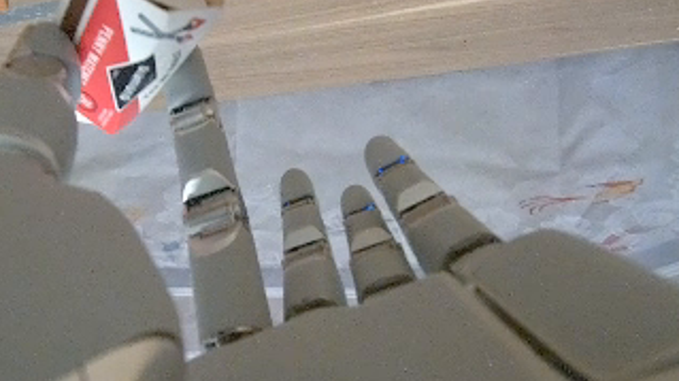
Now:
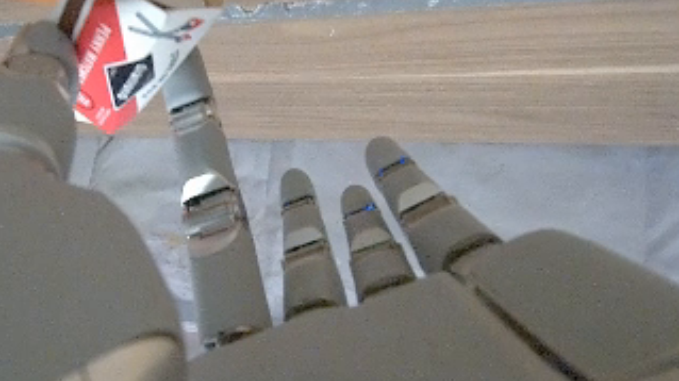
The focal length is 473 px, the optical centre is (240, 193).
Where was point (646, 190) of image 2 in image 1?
[558, 100]
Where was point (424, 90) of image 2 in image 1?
[342, 36]
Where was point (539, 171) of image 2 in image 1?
[463, 96]
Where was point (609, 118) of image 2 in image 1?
[514, 38]
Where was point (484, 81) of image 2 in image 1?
[393, 21]
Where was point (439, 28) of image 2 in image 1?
out of view
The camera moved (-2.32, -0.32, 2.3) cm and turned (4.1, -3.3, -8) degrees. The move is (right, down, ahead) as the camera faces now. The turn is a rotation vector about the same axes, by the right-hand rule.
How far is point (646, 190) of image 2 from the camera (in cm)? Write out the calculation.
Match in image 1: (558, 100)
Lens distortion: small, but non-square pixels can throw off triangulation
Estimated depth ~ 45.4 cm
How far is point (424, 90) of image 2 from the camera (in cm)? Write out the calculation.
Match in image 1: (342, 36)
Lens distortion: small, but non-square pixels can throw off triangulation
Estimated depth ~ 36.6 cm
